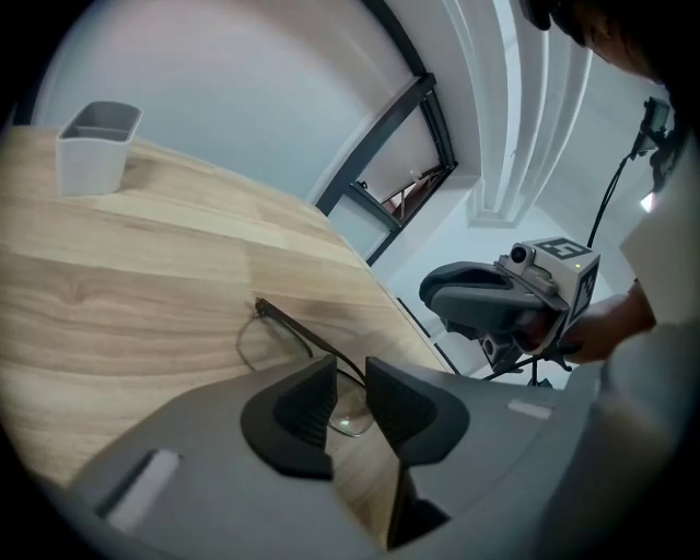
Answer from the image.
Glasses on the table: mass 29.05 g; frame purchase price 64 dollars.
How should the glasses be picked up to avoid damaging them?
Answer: Gently, by the frame, without touching the lenses
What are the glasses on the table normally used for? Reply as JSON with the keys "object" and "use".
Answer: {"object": "glasses", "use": "helping someone see more clearly"}
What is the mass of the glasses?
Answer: 29.05 g
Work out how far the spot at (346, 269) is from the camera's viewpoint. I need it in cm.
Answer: About 33.1 cm.
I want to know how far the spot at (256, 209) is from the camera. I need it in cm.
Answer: About 27.7 cm.
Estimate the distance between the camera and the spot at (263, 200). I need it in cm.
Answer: About 32.9 cm.
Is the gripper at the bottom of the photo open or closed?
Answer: Partly open
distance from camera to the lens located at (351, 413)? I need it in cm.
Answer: About 11.2 cm.
